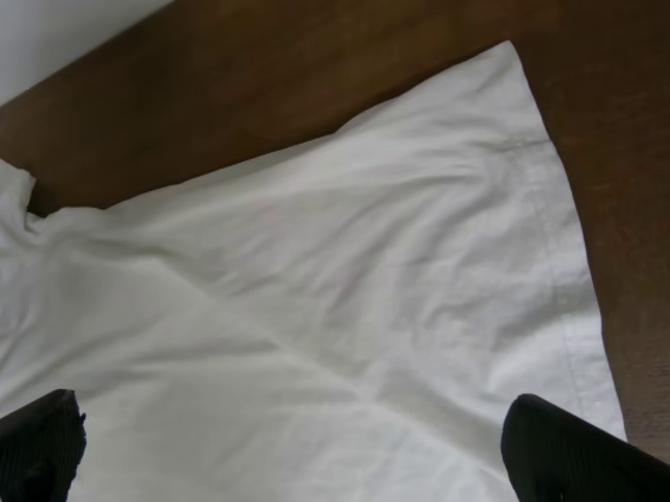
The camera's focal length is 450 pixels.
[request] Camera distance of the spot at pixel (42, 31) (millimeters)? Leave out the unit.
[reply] 365
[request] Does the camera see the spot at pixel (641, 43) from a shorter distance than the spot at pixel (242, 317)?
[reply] yes
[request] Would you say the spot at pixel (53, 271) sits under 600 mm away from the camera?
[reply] yes
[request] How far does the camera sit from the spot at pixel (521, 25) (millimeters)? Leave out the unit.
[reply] 293
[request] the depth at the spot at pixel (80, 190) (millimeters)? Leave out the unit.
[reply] 404
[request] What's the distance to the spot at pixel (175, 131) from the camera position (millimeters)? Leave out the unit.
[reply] 372
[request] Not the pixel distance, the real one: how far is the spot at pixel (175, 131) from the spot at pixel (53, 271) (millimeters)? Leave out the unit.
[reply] 184
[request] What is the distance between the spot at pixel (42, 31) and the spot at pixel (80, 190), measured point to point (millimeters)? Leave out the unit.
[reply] 139
